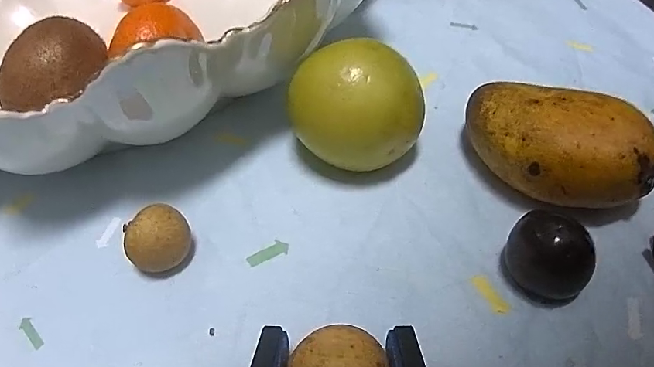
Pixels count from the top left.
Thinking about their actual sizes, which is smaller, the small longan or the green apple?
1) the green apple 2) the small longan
2)
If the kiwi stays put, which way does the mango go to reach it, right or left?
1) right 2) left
2)
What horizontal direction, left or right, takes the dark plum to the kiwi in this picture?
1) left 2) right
1)
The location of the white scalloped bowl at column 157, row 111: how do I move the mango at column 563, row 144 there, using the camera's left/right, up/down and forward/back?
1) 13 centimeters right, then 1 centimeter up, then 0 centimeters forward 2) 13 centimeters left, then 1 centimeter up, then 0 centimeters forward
2)
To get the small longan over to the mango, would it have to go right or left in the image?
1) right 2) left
1)
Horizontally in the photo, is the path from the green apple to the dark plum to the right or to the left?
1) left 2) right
2)
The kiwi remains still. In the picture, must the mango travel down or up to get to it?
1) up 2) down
1)
